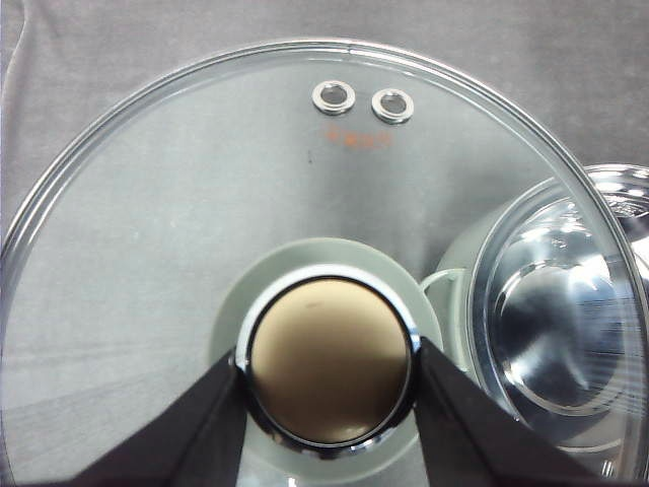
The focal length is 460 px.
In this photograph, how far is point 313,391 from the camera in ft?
0.348

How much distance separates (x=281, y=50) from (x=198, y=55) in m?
0.403

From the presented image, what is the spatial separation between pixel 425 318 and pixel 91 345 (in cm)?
41.3

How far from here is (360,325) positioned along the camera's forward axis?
110 mm

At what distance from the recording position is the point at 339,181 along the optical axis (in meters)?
0.494

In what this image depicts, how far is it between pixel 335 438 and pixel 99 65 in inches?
21.30

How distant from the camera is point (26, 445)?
1.375 feet

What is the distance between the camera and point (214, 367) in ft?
0.353

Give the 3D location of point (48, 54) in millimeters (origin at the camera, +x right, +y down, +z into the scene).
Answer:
(-322, -210, 514)

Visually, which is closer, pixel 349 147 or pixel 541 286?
pixel 541 286

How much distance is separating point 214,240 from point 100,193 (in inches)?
5.05

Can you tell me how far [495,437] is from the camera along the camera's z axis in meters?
0.081

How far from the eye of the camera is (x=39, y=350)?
17.29 inches

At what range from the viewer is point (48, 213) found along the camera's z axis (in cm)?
16.6

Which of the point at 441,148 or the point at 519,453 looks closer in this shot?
the point at 519,453

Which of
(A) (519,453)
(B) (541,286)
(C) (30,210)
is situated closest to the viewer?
(A) (519,453)

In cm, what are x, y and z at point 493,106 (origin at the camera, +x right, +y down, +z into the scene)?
(6.0, -5.3, 17.8)

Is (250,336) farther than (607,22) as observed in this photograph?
No

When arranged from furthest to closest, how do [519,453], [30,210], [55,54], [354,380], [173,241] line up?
[55,54] → [173,241] → [30,210] → [354,380] → [519,453]

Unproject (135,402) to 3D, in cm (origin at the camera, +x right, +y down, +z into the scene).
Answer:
(-18.9, 14.9, 43.2)

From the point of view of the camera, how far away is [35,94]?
19.70 inches

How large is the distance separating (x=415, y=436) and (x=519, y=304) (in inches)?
13.09

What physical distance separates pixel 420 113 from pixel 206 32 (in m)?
0.260
